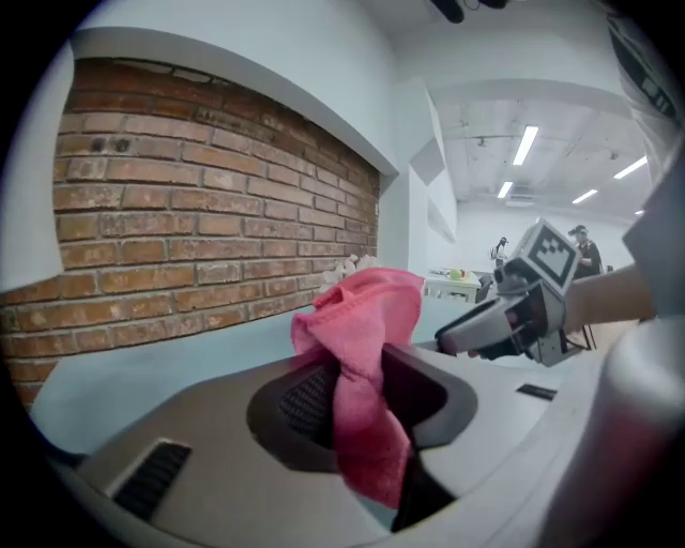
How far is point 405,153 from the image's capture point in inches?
29.61

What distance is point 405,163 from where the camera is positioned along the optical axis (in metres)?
0.77

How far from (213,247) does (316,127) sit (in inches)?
21.80

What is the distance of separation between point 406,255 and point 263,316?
2.304 feet

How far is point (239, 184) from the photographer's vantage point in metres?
0.34

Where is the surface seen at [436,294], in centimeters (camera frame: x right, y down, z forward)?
(62.9, 18.7, 111.4)

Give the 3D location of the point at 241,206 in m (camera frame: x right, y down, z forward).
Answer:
(-0.286, -0.166, 0.357)

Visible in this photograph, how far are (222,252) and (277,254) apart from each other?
157 millimetres

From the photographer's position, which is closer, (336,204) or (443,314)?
(443,314)

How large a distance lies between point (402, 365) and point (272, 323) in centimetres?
42.6

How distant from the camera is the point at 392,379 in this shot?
0.08 m

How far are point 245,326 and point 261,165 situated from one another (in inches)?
17.68

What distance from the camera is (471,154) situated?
7.539 ft

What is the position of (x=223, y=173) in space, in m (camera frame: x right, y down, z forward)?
(-0.318, -0.238, 0.303)

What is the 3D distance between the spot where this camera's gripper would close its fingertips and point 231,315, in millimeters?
412

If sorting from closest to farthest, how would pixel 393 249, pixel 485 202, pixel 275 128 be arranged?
pixel 275 128
pixel 393 249
pixel 485 202

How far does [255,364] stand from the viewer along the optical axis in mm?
243

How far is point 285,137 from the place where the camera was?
0.41 meters

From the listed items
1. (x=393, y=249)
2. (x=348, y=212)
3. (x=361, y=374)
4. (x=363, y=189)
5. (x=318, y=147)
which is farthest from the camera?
(x=393, y=249)

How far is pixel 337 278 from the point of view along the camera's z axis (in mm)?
319

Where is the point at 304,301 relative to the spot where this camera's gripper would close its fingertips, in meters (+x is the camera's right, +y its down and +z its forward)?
(-0.173, 0.058, 0.441)

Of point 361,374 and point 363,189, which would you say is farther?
point 363,189

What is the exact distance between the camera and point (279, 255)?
18.29 inches

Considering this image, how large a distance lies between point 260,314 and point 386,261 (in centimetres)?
67.2

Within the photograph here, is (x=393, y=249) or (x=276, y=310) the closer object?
(x=276, y=310)

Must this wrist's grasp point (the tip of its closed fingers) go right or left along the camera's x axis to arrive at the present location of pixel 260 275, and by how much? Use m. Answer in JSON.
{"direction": "left", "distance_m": 0.265}

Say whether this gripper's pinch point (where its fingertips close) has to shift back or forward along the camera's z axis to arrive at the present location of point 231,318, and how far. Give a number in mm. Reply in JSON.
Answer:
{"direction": "forward", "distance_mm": 249}
